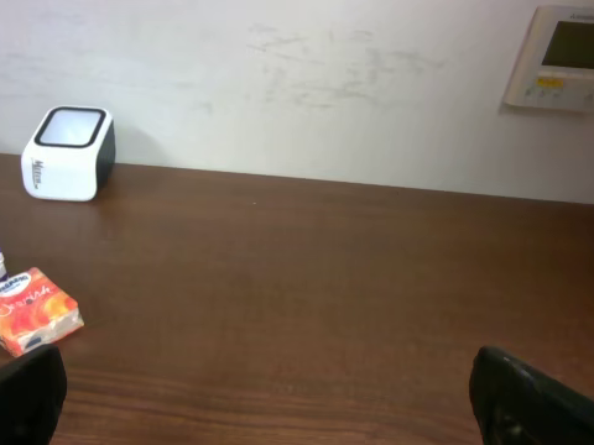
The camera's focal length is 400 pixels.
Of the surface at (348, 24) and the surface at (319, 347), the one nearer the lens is the surface at (319, 347).
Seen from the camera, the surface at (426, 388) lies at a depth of three hundred eight millimetres.
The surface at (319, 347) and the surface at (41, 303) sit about two hundred twenty millimetres from each other.
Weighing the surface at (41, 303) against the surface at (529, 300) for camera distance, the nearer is the surface at (41, 303).
